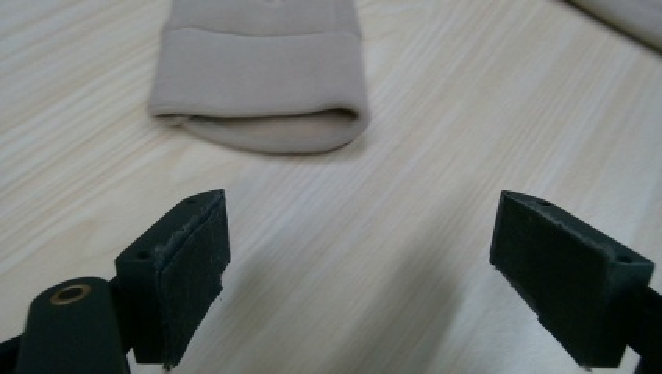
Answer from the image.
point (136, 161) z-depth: 133 millimeters
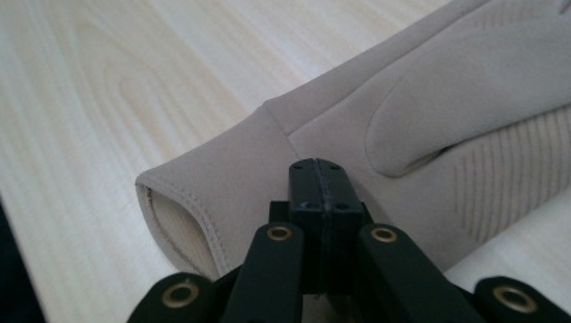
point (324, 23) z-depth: 148 millimeters
